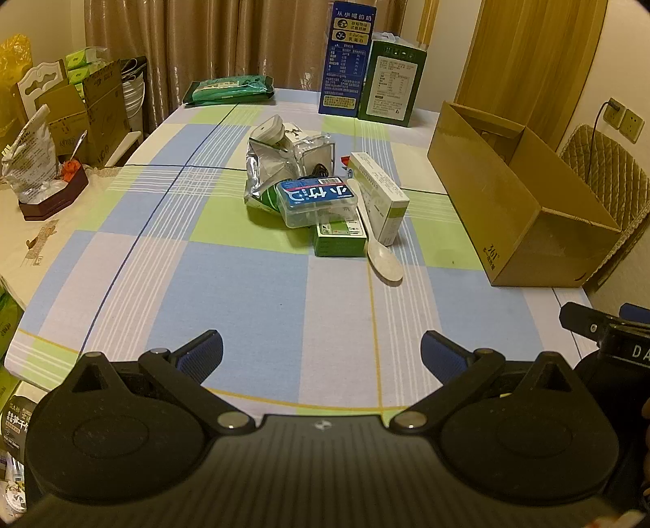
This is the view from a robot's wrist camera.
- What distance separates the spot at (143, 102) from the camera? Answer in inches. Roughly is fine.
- around 50 in
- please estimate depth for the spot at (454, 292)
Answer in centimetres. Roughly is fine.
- around 33 cm
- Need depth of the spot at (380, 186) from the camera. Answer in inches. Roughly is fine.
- around 13 in
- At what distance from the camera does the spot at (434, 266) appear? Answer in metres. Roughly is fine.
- around 0.35 m
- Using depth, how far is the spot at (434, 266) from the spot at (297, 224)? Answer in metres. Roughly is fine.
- around 0.17 m
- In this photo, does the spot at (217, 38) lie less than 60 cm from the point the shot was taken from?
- no
